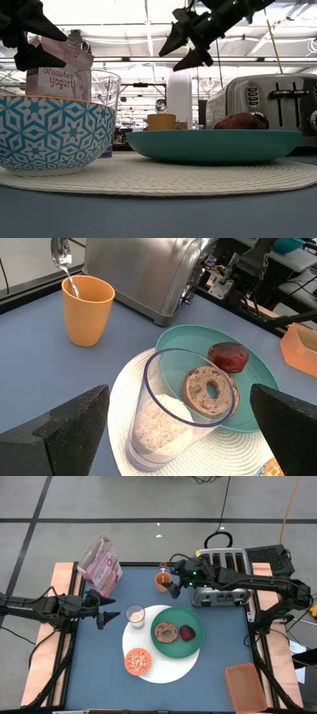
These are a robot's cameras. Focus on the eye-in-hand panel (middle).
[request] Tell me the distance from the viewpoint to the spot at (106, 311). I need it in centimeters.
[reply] The camera is 34.7cm from the spot at (106, 311).
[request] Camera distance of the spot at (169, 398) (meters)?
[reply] Roughly 0.249m.
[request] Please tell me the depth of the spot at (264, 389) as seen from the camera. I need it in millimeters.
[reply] The camera is 95mm from the spot at (264, 389).
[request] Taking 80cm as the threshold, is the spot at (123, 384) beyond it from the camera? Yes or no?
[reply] No.
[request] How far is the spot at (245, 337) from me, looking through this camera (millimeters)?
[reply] Looks like 598mm.
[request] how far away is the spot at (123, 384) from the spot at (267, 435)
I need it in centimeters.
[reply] Approximately 27.8cm.
